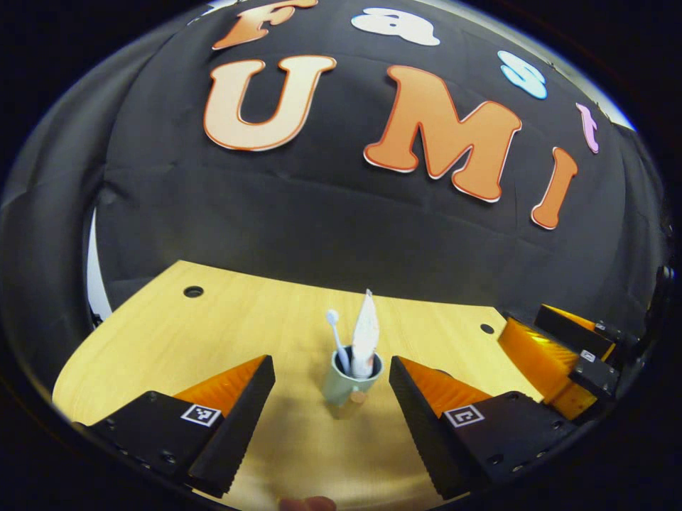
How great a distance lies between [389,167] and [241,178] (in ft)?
1.147

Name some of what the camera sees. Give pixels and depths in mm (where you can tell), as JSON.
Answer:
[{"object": "cup", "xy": [349, 387], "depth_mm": 262}, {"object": "toothbrush", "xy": [337, 341]}, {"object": "toothpaste", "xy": [366, 337]}]

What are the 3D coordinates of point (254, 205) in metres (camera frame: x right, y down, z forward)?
(-0.210, -0.141, 0.517)

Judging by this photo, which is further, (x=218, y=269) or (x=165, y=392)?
(x=218, y=269)

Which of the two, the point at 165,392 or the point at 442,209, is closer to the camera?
the point at 165,392

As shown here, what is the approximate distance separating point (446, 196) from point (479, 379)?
0.512 meters

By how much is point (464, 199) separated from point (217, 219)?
2.138 ft

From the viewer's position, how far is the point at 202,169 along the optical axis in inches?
18.02

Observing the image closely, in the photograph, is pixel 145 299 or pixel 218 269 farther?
pixel 218 269

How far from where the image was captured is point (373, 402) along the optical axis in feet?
1.017

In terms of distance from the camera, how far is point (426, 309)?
2.131 ft

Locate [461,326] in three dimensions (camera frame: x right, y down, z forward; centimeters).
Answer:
(36.6, 23.9, 58.8)

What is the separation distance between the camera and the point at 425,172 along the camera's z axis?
1.600 feet

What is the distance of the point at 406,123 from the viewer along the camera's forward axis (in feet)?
1.376

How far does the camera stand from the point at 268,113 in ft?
1.323

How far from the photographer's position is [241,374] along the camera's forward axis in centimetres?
11.0

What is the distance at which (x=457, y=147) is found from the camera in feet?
1.451

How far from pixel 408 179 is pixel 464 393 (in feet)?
1.673
